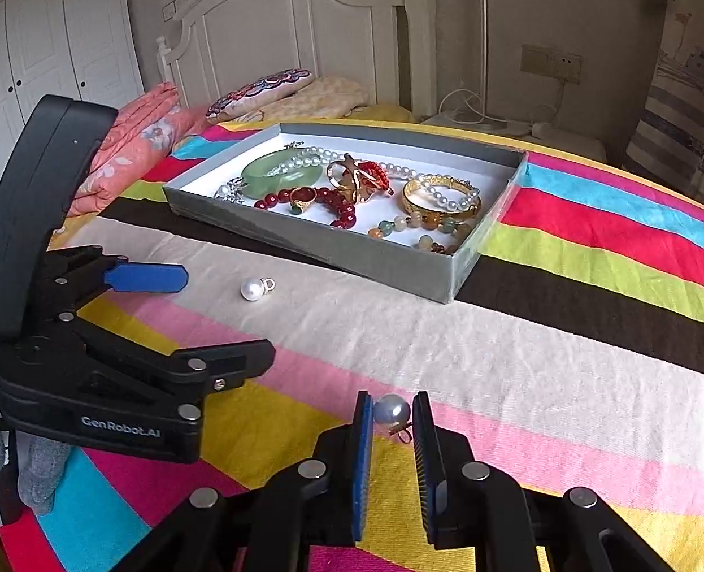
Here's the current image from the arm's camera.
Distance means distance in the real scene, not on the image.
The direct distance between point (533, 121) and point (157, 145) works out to 123.0 centimeters.
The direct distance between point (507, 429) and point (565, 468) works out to 3.1 centimeters.
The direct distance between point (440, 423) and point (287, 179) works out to 23.0 centimeters.
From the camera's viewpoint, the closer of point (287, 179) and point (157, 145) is point (287, 179).
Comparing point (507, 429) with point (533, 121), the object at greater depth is point (533, 121).
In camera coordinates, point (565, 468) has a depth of 10.5 centimeters.
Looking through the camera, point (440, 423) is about 13.1 centimeters away.
